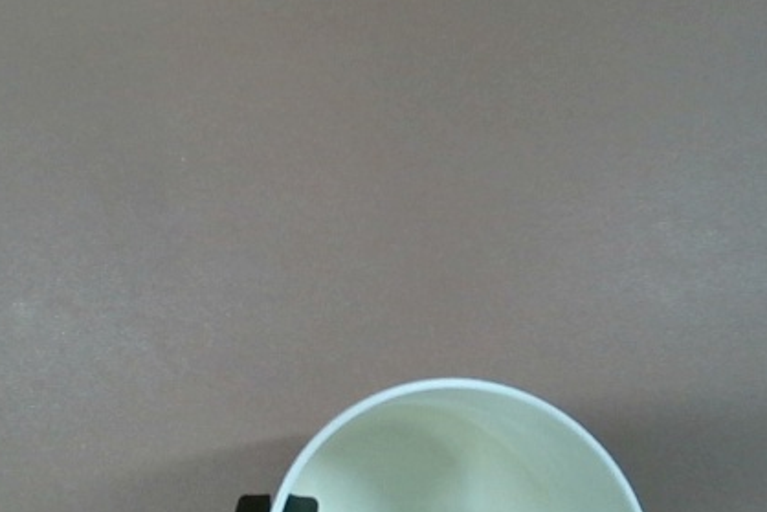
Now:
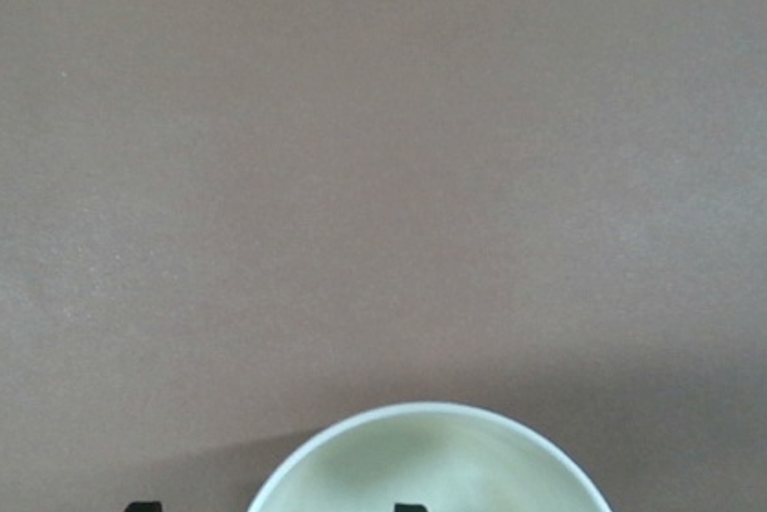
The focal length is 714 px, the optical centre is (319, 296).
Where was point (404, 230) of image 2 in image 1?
[473, 293]
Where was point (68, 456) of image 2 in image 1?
[185, 485]
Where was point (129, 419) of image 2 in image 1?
[237, 454]
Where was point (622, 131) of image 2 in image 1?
[661, 207]
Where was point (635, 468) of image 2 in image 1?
[679, 503]
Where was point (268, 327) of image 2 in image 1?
[357, 376]
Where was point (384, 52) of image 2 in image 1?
[454, 140]
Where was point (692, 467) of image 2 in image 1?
[729, 502]
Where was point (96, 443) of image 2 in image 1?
[208, 474]
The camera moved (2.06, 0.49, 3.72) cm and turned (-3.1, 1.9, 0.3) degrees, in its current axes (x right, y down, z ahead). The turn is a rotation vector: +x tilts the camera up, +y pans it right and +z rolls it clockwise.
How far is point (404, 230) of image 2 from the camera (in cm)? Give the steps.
In image 1: (473, 293)
Lens distortion: small
Without the rotation = (473, 293) rotated by (3.1, -1.9, -0.3) degrees = (449, 254)
Shift in x = 449 − 404 = 45 px
Pixels from centre = 449 − 319 = 130 px
Depth = (focal length × move right − pixels from centre × move ahead) / shift = (714 × 2.06 − 130 × 3.72) / 45 = (1470.84 − 483.6) / 45 = 987.24 / 45 = 21.9 cm
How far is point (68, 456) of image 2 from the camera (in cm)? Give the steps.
In image 1: (185, 485)
Lens distortion: small
Without the rotation = (185, 485) rotated by (3.1, -1.9, -0.3) degrees = (163, 446)
Shift in x = 163 − 68 = 95 px
Pixels from centre = 163 − 319 = -156 px
Depth = (focal length × move right − pixels from centre × move ahead) / shift = (714 × 2.06 − (-156) × 3.72) / 95 = (1470.84 − (-580.32)) / 95 = 2051.16 / 95 = 21.6 cm
